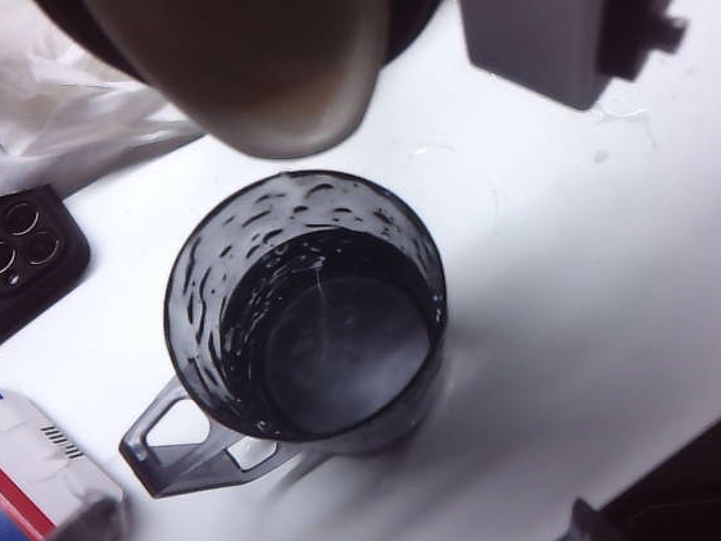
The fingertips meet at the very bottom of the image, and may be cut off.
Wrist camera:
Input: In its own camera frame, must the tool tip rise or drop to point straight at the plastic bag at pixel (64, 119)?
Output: Up.
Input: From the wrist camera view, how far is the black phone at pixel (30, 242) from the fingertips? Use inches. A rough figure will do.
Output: 9 inches.
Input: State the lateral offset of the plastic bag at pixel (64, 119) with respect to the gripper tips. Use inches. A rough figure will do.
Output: 6 inches to the left.
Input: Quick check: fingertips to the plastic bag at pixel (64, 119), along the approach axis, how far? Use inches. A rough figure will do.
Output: 8 inches.
